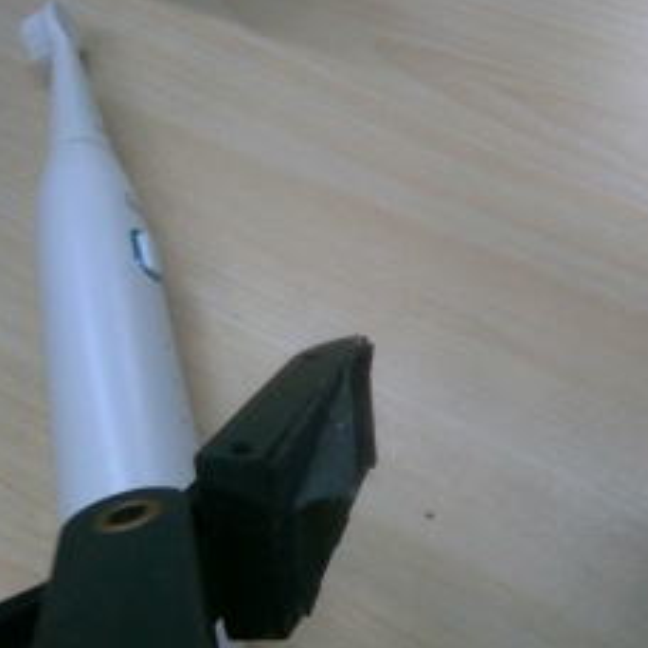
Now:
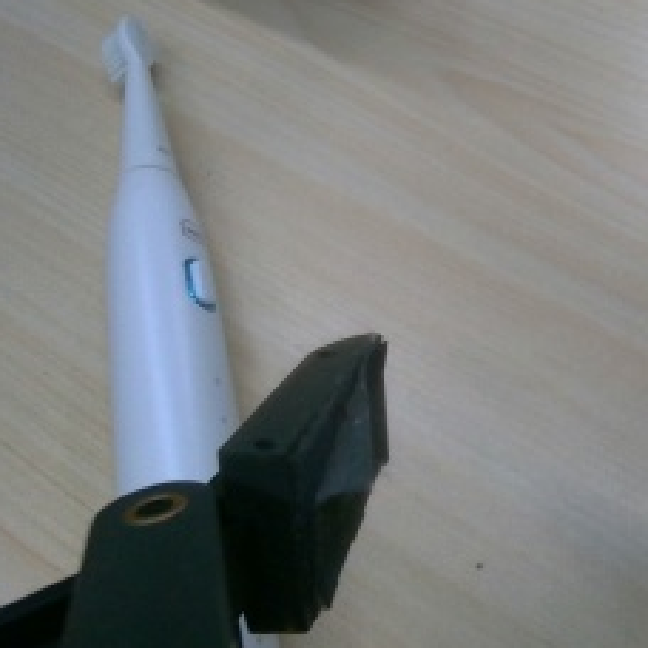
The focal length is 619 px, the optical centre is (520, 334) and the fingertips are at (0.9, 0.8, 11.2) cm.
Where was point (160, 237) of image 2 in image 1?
[97, 210]
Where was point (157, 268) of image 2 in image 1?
[94, 242]
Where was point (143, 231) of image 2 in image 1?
[78, 205]
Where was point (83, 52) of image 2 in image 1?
[4, 46]
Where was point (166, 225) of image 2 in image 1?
[103, 199]
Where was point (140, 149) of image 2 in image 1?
[71, 124]
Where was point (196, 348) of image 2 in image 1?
[135, 322]
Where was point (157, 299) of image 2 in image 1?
[94, 275]
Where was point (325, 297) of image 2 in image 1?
[261, 264]
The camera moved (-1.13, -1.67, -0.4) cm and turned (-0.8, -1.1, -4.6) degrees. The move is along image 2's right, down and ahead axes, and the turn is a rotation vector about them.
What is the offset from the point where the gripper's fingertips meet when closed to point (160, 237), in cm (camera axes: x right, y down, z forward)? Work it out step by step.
In image 1: (97, 210)
Lens distortion: small
Without the rotation = (97, 210) rotated by (0.8, 1.1, 4.6) degrees = (124, 170)
Disparity in y = 170 - 237 = -67 px
Pixels from centre = 170 - 334 = -164 px
Depth = (focal length * move down - pixels from centre * move ahead) / disparity = (619 * (-1.67) - (-164) * (-0.4)) / (-67) = (-1033.73 - 65.6) / (-67) = -1099.33 / (-67) = 16.4 cm
Right of the camera = (x - centre x) * depth / focal length = (160 - 520) * 16.4 / 619 = -9.5 cm
Down from the camera = (y - centre y) * depth / focal length = (237 - 334) * 16.4 / 619 = -2.6 cm
Offset = (right, down, depth) - fingertips = (-9.5, -2.6, 16.4) - (0.9, 0.8, 11.2) = (-10.4, -3.4, 5.2) cm
If I closed now, would that point be between the fingertips? no
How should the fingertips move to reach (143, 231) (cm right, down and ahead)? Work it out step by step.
In image 1: (78, 205)
Lens distortion: small
Without the rotation = (78, 205) rotated by (0.8, 1.1, 4.6) degrees = (106, 163)
Disparity in y = 163 - 231 = -68 px
Pixels from centre = 163 - 334 = -171 px
Depth = (focal length * move down - pixels from centre * move ahead) / disparity = (619 * (-1.67) - (-171) * (-0.4)) / (-68) = (-1033.73 - 68.4) / (-68) = -1102.13 / (-68) = 16.2 cm
Right of the camera = (x - centre x) * depth / focal length = (143 - 520) * 16.2 / 619 = -9.9 cm
Down from the camera = (y - centre y) * depth / focal length = (231 - 334) * 16.2 / 619 = -2.7 cm
Offset = (right, down, depth) - fingertips = (-9.9, -2.7, 16.2) - (0.9, 0.8, 11.2) = (-10.8, -3.5, 5.0) cm
If I closed now, would that point be between the fingertips? no
